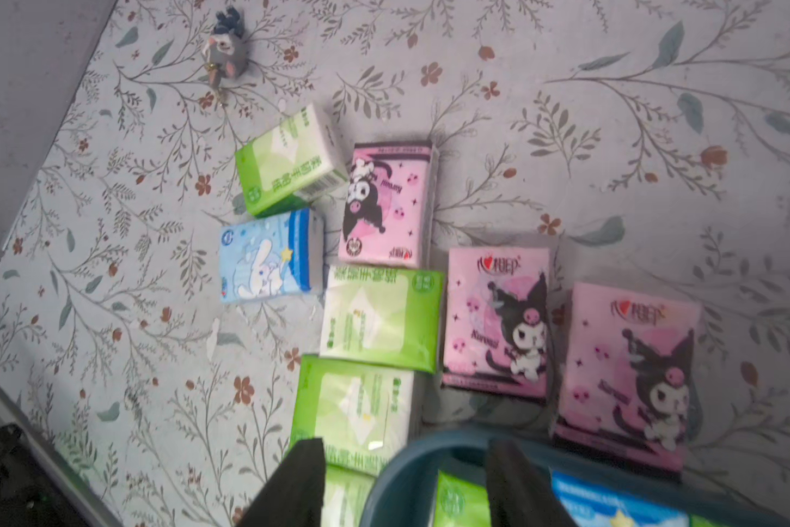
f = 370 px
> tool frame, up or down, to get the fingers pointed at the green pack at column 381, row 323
Shift down.
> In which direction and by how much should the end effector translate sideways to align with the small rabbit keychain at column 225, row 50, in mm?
Looks like 147 millimeters left.
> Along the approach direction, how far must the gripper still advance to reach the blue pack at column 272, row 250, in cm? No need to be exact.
The blue pack at column 272, row 250 is 16 centimeters ahead.
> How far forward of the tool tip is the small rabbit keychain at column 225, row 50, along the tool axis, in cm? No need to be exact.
Close to 27 centimeters.
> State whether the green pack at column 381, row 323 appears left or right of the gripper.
I'm going with left.
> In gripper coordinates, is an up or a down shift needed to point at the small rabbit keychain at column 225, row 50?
Shift up.
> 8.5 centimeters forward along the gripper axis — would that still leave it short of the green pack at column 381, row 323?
yes
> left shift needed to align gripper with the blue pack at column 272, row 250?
yes
